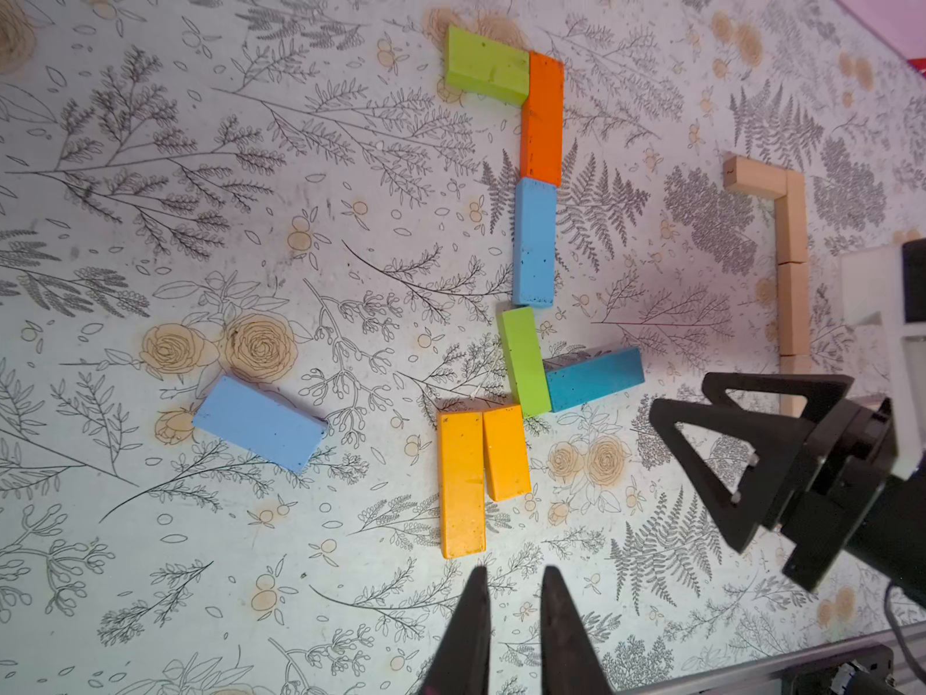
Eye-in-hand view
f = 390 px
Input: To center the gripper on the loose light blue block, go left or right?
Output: left
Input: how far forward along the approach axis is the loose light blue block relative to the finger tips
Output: 0.115 m
